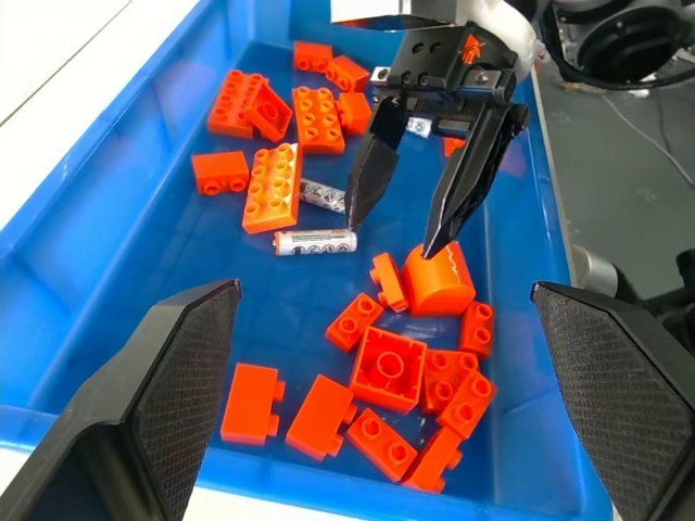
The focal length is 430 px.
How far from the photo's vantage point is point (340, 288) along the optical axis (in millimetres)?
237

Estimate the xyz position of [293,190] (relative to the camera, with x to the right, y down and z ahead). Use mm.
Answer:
(-30, -41, 244)

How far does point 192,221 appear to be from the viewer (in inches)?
9.52

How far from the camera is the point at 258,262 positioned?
237 mm

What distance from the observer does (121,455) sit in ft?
0.186

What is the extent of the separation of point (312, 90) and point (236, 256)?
151 millimetres

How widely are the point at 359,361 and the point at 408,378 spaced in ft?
0.087

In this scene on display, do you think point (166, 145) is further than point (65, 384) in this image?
Yes

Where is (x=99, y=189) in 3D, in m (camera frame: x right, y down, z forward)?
(-0.114, -0.034, 0.195)

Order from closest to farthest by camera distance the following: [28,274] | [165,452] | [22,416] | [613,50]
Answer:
[165,452]
[22,416]
[28,274]
[613,50]

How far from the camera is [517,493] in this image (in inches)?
6.91

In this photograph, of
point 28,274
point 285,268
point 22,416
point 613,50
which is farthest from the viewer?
point 613,50

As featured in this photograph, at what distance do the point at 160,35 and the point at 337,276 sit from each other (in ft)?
0.849

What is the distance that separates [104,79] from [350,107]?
0.572 feet

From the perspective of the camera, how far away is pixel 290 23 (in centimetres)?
34.4

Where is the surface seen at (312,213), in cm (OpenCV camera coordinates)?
(-2.1, -3.0, 26.2)

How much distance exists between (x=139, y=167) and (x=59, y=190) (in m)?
0.058

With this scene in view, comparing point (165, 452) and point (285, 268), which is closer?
point (165, 452)

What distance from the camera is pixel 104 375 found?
0.205ft

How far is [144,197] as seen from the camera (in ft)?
0.772

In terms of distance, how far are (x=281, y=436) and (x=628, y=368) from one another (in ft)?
0.487

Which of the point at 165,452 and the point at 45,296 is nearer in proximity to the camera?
the point at 165,452

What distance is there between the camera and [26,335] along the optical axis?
0.544 ft
